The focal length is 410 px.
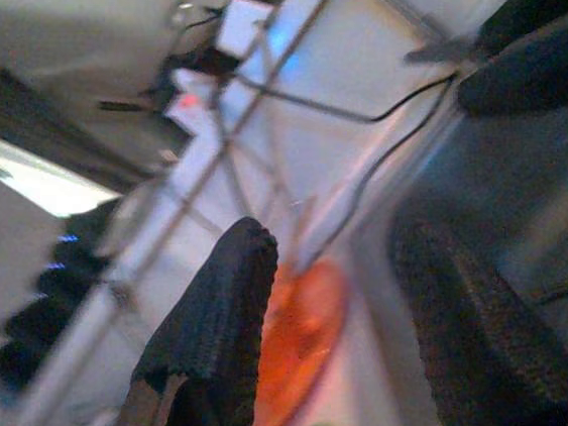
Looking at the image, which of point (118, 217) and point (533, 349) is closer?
point (533, 349)

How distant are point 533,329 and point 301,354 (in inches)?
13.55

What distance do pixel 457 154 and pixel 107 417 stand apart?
0.595m

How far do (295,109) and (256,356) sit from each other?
494mm

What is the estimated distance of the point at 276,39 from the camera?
19.99 inches

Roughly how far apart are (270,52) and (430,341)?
19.21 inches

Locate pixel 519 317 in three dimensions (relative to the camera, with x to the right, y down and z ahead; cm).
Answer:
(3.9, 1.7, 6.4)

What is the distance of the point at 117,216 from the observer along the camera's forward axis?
1.737 ft

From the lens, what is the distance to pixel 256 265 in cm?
8.8

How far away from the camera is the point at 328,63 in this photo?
0.529 meters

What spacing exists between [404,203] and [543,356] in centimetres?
40.5

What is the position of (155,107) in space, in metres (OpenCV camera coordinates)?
(-0.188, -0.155, 0.601)

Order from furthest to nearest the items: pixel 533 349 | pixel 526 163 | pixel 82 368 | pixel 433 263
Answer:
pixel 82 368 → pixel 526 163 → pixel 433 263 → pixel 533 349

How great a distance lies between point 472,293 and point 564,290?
40.6 cm

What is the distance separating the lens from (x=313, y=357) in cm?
35.9

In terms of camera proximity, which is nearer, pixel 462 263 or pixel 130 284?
pixel 462 263

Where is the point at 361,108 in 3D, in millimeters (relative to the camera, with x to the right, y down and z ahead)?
(105, -140, 539)

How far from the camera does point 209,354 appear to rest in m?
0.063

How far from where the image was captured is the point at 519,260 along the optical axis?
0.436 meters

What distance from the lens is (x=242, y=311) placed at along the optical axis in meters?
0.072

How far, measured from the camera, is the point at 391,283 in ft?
1.103

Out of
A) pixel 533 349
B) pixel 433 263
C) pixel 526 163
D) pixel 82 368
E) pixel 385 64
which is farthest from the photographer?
pixel 82 368

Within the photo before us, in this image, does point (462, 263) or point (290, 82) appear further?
point (290, 82)
